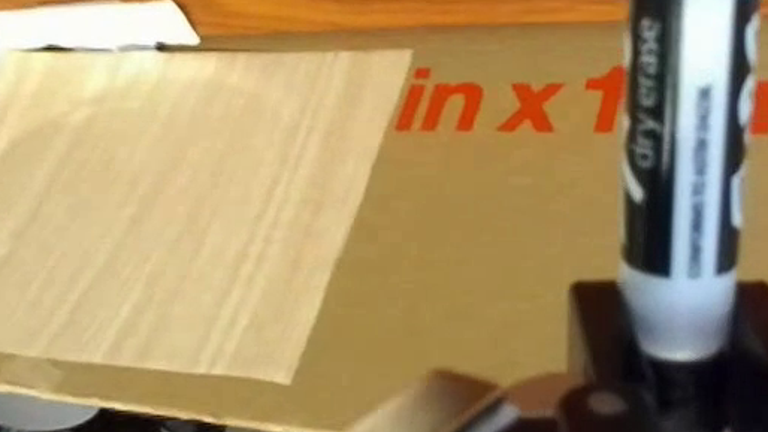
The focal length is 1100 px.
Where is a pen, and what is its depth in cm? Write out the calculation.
Position in the image: (691, 36)
Edges: (631, 43), (757, 51)
Apparent span = sqrt((757 - 631)^2 + (51 - 43)^2) = 126 px
Actual span: about 1.6 cm
Depth = focal length * actual span / apparent span = 1100 * 1.6 / 126 = 14.0 cm
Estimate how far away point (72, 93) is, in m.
0.496
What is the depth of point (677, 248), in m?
0.149
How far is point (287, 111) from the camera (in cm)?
44.0
